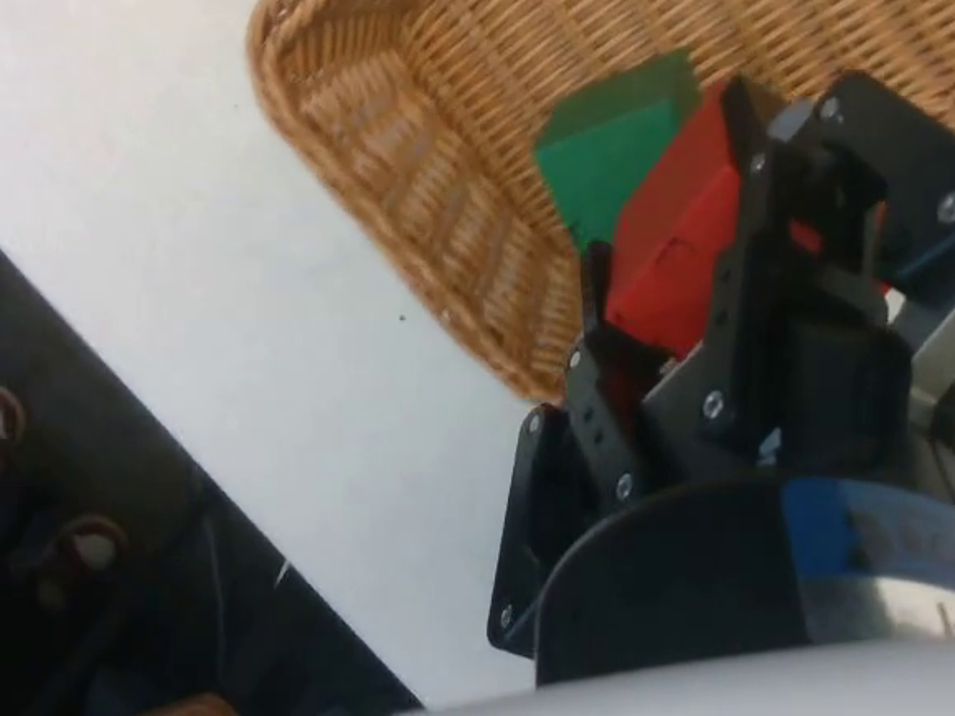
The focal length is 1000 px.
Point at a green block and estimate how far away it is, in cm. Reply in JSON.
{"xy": [606, 134], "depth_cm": 32.1}
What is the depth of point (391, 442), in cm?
50.3
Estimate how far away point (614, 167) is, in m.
0.326
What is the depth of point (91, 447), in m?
1.555
